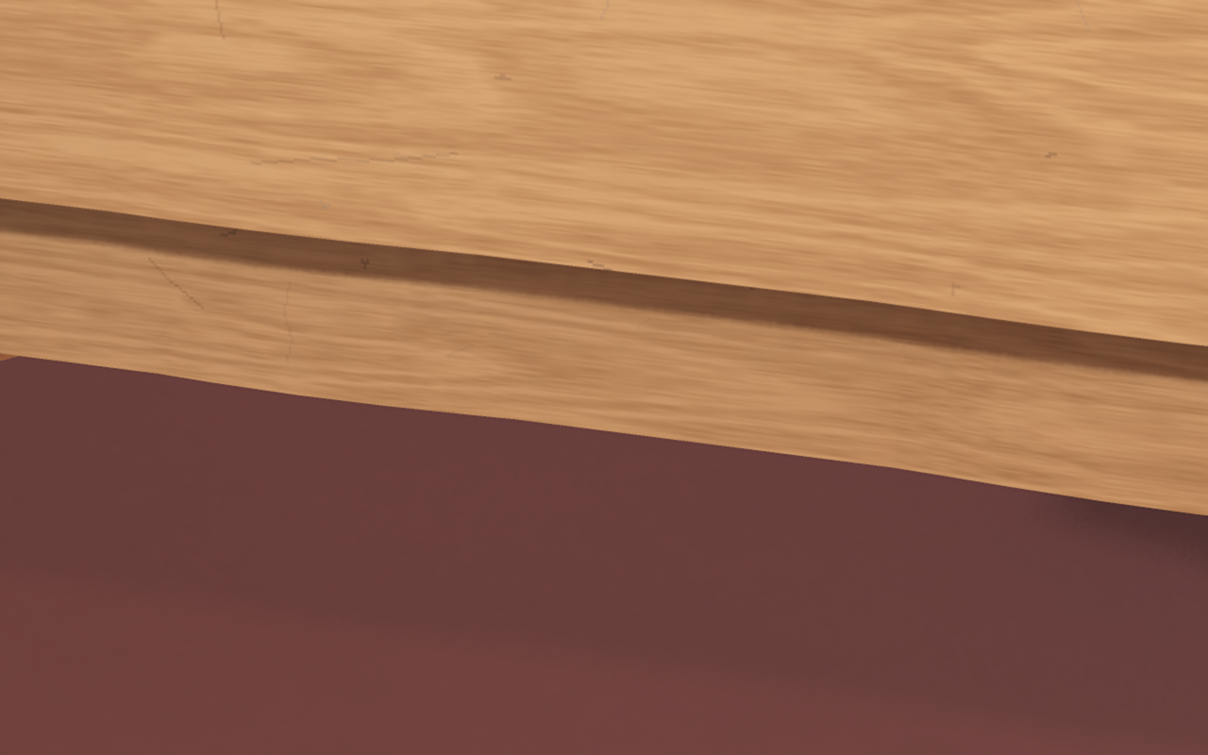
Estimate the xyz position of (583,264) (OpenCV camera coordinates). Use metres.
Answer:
(-0.003, -0.017, 0.675)

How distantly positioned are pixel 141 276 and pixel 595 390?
7.8 cm

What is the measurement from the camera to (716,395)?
69.6cm

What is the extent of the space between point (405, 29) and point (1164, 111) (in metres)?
0.117

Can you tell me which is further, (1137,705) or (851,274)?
(1137,705)

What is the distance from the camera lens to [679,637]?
0.923 m

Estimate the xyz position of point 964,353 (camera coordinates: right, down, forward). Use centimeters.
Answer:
(5.5, -0.4, 68.0)

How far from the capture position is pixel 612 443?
1.041 metres

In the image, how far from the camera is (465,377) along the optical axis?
0.708 meters

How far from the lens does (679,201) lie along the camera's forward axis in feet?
2.192

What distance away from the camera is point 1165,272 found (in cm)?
64.5

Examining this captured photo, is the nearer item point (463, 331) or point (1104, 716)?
point (463, 331)

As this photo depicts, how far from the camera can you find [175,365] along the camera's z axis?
72.4 centimetres

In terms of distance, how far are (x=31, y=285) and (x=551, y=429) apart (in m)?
0.332

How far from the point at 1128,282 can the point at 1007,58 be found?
3.7 centimetres

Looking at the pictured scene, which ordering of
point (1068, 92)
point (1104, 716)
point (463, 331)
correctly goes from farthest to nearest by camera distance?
point (1104, 716), point (463, 331), point (1068, 92)

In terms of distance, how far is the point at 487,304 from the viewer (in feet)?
2.307

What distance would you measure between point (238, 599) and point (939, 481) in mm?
177

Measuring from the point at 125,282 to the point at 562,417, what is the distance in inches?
3.00

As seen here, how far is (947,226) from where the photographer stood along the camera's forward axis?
655 mm

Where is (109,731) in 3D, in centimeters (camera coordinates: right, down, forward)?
(-9.7, 6.9, 86.6)

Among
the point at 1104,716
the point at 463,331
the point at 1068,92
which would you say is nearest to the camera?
the point at 1068,92

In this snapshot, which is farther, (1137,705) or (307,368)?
(1137,705)
